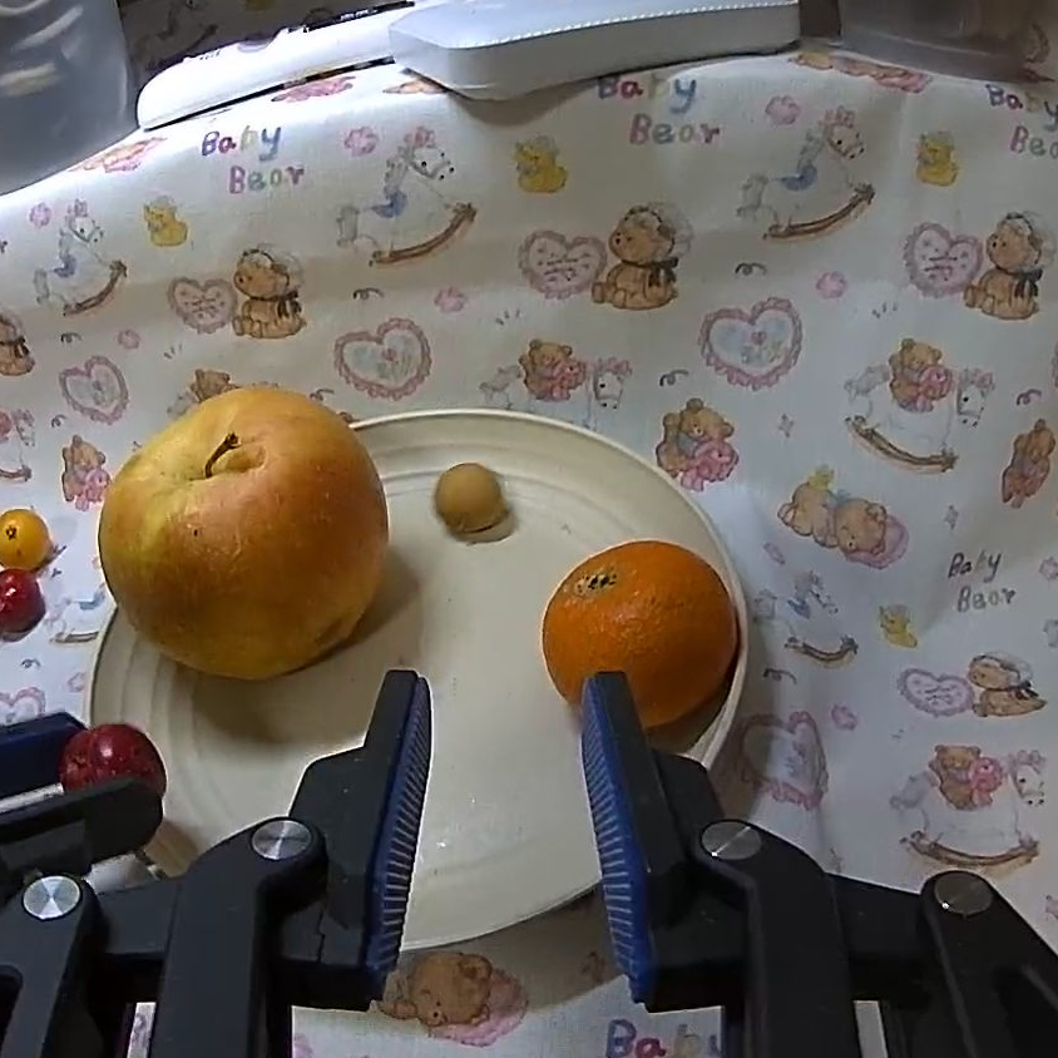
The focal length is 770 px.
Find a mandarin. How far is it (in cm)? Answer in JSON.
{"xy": [639, 616], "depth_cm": 17.7}
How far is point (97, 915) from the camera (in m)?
0.063
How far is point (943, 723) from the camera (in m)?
0.202
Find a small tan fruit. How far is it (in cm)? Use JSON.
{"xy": [470, 503], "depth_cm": 25.7}
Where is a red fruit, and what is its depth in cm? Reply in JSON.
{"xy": [115, 760], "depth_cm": 15.1}
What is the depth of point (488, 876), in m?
0.168
